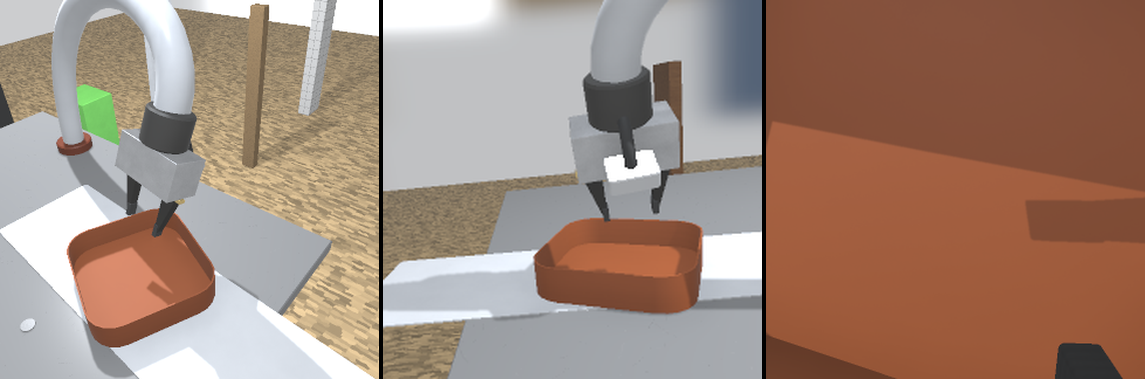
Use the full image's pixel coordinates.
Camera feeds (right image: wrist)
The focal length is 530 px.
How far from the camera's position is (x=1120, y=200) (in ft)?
0.611

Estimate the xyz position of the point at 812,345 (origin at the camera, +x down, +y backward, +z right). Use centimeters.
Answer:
(7.0, -23.3, -6.5)

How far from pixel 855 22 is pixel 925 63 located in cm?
2.4

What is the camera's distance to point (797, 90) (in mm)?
166

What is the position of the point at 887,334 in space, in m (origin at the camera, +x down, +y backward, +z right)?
(0.063, -0.227, -0.030)

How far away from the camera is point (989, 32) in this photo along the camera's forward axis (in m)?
0.156

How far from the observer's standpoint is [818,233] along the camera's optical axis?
0.198 metres

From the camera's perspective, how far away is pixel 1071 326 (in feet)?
0.721

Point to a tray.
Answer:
(984,177)

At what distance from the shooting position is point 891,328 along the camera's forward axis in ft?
0.738

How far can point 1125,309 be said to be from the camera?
214 millimetres

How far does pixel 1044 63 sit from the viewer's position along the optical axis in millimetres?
161
